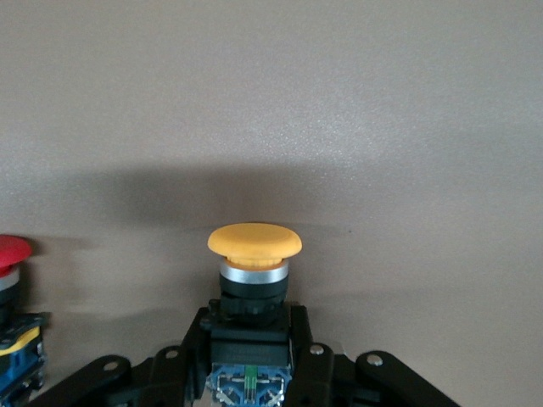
What is the distance between the camera and point (60,160)? Reply in plain English.
Seen from the camera, point (60,160) lies at a depth of 153 millimetres.

Distance between point (32,125) and the cap near (254,242) please
Reply in plain English.
The direct distance between point (32,125) and the cap near (254,242) works out to 117 millimetres.

the depth at the cap near (254,242)? Reply in plain English.
Looking through the camera, the cap near (254,242) is about 140 millimetres away.

How far into the scene is point (394,332), counting from the camera? Reply in plain English.
Point (394,332) has a depth from the camera of 168 millimetres.

Estimate the distance between the camera and point (32,125). Reply in plain English.
Point (32,125) has a depth from the camera of 151 millimetres.

what is the distance from camera to point (357,20) minus the distance to point (125,361)
Reply in plain English.
Measured from the camera, point (357,20) sits behind point (125,361) by 39 millimetres.

